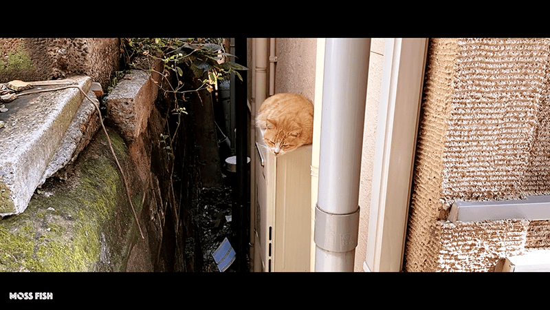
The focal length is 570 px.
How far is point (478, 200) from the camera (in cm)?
138.0
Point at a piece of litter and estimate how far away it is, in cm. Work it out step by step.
Location: (224, 255)
Edges: (222, 271), (226, 237)
Size in the image = √((226 − 222)² + (271 − 237)²) = 34 px
True size ≈ 18.1 cm
Distance from the camera = focal length × true size ÷ size in the image = 570 × 18.1 ÷ 34 = 303.4 cm
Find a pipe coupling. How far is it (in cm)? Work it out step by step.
Location: (336, 230)
Edges: (315, 225), (357, 235)
Size in the image = √((357 − 315)² + (235 − 225)²) = 43 px
True size ≈ 9.0 cm
Distance from the camera = focal length × true size ÷ size in the image = 570 × 9.0 ÷ 43 = 119.3 cm
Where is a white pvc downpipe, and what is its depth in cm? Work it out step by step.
Location: (341, 152)
Edges: (333, 270), (347, 38)
Size in the image = √((347 − 333)² + (270 − 38)²) = 232 px
True size ≈ 45.7 cm
Distance from the camera = focal length × true size ÷ size in the image = 570 × 45.7 ÷ 232 = 112.3 cm
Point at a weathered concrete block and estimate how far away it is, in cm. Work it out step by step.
Location: (131, 104)
Edges: (124, 139), (141, 70)
Size in the image = √((141 − 124)² + (139 − 70)²) = 71 px
True size ≈ 22.4 cm
Distance from the camera = focal length × true size ÷ size in the image = 570 × 22.4 ÷ 71 = 179.8 cm
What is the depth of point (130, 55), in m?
2.227
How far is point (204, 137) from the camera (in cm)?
375.1
